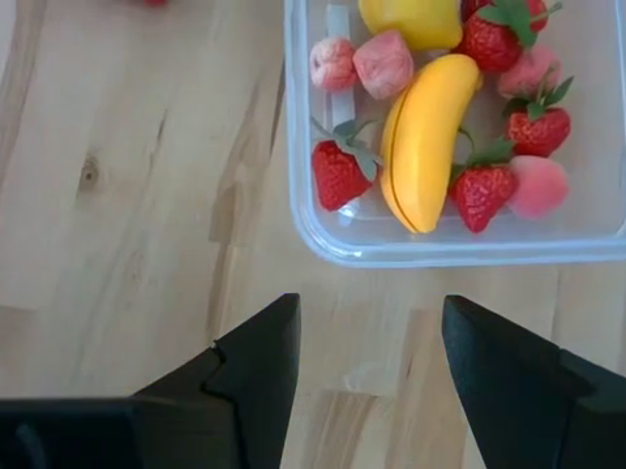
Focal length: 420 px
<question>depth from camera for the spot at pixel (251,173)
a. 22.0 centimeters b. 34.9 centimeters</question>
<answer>a</answer>
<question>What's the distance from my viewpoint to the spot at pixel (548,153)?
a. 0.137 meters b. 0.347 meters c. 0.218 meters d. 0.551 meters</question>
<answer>c</answer>
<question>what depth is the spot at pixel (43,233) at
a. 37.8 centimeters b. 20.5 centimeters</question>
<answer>b</answer>
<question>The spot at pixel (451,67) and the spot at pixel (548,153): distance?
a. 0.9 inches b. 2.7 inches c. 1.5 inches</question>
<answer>b</answer>
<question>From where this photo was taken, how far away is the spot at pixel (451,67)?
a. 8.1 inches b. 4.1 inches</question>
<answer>a</answer>
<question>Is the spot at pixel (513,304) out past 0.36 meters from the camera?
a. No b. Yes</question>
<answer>a</answer>
